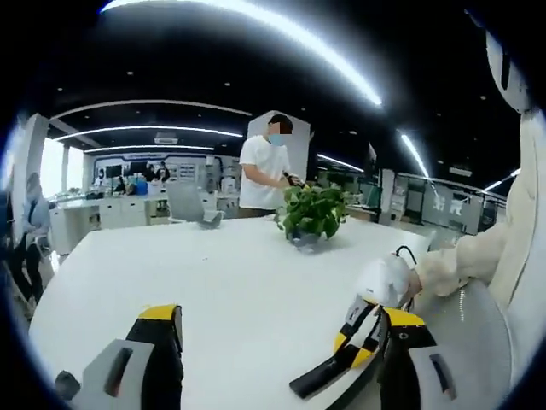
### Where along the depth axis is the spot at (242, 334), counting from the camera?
29.8cm from the camera.

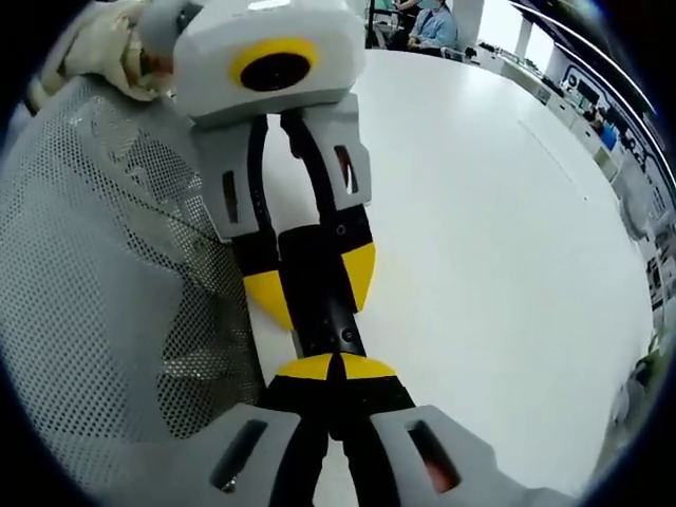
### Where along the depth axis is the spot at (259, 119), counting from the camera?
9.1cm from the camera.

